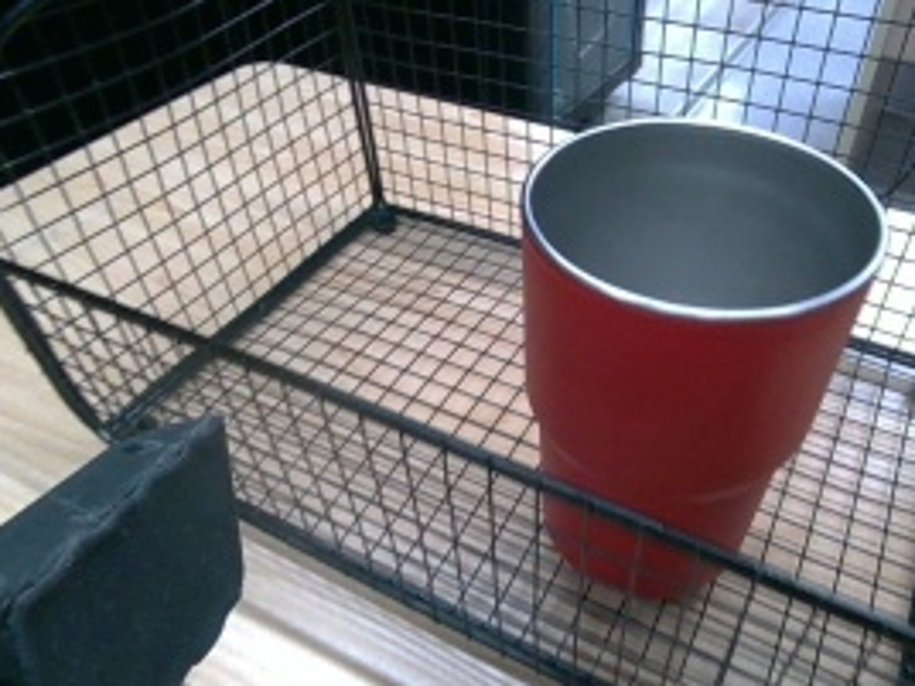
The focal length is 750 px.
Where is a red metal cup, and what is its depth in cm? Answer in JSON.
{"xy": [691, 349], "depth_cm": 15.1}
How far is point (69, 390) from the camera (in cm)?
29.2
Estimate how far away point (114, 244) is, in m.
0.426
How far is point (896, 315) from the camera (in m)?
0.367
